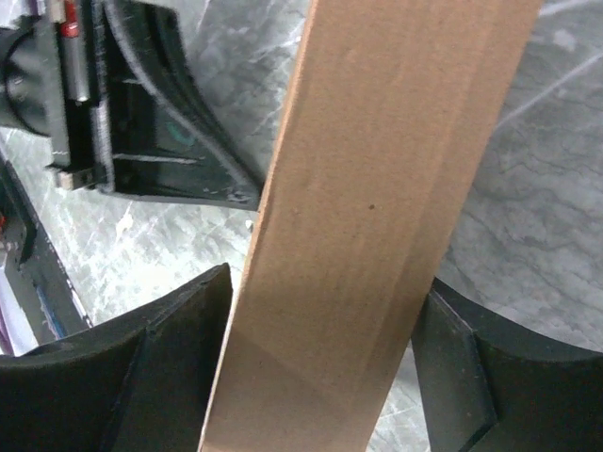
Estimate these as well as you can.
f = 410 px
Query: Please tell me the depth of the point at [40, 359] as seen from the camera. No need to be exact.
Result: 0.07 metres.
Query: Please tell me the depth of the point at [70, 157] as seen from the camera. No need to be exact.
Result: 0.22 metres.
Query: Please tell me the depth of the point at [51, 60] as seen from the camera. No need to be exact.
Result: 0.20 metres.
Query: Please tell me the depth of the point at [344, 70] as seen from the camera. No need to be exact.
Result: 0.10 metres.
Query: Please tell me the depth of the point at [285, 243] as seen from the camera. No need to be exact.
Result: 0.11 metres.
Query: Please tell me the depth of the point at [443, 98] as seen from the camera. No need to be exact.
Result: 0.10 metres.
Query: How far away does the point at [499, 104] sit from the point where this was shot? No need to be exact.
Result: 0.09 metres.
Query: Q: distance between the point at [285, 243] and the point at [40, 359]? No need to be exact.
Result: 0.06 metres.
